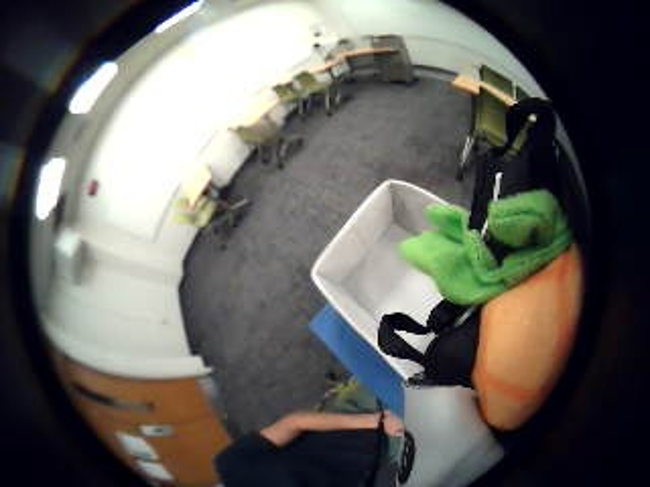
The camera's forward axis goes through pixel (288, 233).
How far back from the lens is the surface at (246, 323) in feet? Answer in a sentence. Looking through the camera, the surface at (246, 323) is about 4.4 feet away.
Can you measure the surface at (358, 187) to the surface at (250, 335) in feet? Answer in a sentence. Measured point to point, the surface at (358, 187) and the surface at (250, 335) are 5.4 feet apart.
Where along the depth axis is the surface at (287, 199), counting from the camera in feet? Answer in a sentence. The range from the camera to the surface at (287, 199) is 5.4 feet.
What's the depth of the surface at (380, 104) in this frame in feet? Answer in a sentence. Seen from the camera, the surface at (380, 104) lies at a depth of 5.0 feet.
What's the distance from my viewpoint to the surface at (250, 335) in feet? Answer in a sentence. In camera coordinates, the surface at (250, 335) has a depth of 4.2 feet.
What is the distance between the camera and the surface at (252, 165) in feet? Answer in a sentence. From where the picture was taken, the surface at (252, 165) is about 7.5 feet away.
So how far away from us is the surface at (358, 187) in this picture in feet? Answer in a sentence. Relative to the camera, the surface at (358, 187) sits at a depth of 4.1 feet.
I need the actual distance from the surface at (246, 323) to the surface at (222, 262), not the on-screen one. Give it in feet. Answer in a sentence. The surface at (222, 262) lies at a distance from the surface at (246, 323) of about 2.6 feet.
